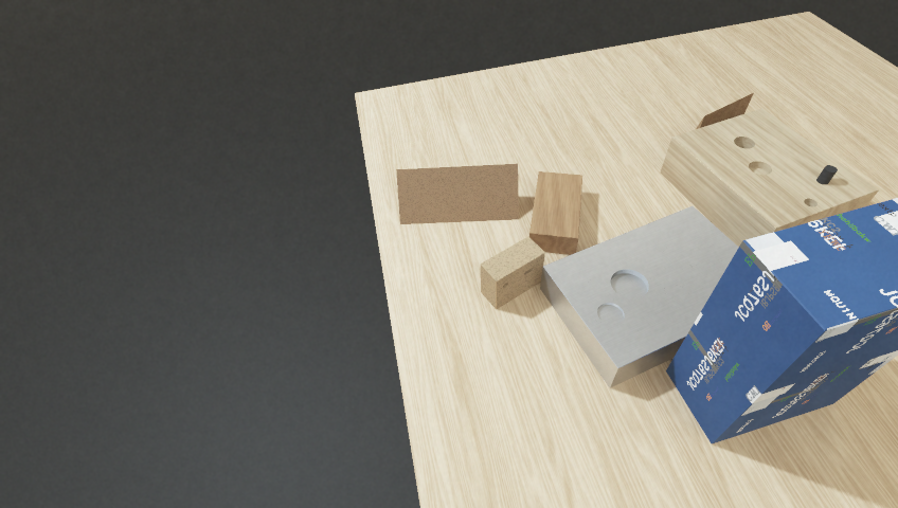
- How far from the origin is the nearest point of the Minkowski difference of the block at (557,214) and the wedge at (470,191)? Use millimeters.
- approximately 18 mm
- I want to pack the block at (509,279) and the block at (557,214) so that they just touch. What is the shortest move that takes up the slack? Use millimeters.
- approximately 25 mm
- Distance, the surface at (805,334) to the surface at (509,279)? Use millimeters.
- approximately 276 mm
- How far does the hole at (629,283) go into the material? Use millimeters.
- approximately 8 mm
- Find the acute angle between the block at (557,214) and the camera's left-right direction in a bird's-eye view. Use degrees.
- approximately 78 degrees
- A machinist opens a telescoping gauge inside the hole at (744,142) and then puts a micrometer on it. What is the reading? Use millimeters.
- approximately 25 mm
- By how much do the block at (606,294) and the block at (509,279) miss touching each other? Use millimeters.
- approximately 7 mm
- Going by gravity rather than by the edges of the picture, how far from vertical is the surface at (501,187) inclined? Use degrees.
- approximately 38 degrees
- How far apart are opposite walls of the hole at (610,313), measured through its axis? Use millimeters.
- approximately 27 mm
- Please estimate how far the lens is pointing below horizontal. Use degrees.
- approximately 50 degrees
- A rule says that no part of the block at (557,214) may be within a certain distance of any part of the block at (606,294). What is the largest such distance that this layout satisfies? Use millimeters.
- approximately 24 mm
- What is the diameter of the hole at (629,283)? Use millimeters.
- approximately 39 mm
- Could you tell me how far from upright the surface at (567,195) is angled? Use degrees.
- approximately 90 degrees
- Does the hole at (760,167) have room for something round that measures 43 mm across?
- no
